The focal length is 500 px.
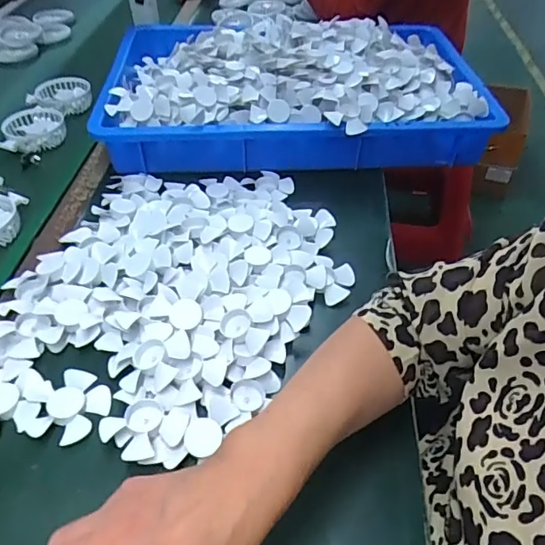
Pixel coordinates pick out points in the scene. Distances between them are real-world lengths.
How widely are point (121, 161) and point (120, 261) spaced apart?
0.198m

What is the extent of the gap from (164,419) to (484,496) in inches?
10.02

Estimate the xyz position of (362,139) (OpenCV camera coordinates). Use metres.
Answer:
(0.119, -0.176, 0.655)

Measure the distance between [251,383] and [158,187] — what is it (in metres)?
0.329

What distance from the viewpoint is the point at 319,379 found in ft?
1.180

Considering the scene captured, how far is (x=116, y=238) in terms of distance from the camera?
0.580 meters

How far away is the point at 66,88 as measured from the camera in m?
0.848

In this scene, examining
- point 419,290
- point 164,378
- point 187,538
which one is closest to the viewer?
point 187,538

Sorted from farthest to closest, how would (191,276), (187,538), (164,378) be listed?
(191,276), (164,378), (187,538)

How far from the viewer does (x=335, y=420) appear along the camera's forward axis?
1.092 ft

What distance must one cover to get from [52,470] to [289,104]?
51.8cm

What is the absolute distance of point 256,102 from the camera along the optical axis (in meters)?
0.681

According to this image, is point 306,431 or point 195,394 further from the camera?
point 195,394

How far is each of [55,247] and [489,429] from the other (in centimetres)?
50.1

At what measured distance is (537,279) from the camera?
0.299 meters

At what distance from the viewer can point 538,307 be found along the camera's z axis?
0.921 ft

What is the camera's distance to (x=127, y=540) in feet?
0.847

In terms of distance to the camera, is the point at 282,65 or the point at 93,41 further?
the point at 93,41

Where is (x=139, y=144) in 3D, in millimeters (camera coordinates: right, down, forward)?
(-176, -169, 654)

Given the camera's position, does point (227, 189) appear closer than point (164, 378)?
No

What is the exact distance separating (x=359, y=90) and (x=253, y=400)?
451 millimetres

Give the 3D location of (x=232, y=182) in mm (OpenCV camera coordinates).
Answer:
(-55, -124, 685)

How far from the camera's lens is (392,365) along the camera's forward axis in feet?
1.237
